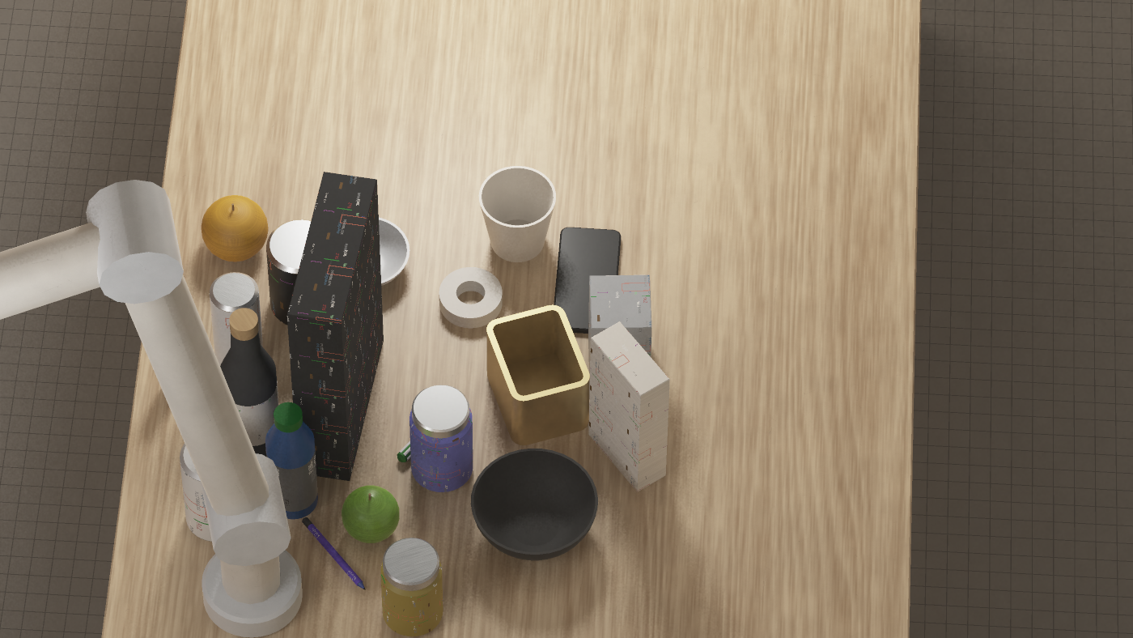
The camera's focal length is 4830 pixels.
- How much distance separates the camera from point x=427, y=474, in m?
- ~5.17 meters
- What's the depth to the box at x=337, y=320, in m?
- ~4.97 meters
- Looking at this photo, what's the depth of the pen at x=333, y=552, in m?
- ~5.14 meters
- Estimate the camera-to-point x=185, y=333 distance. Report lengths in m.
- ~4.67 meters
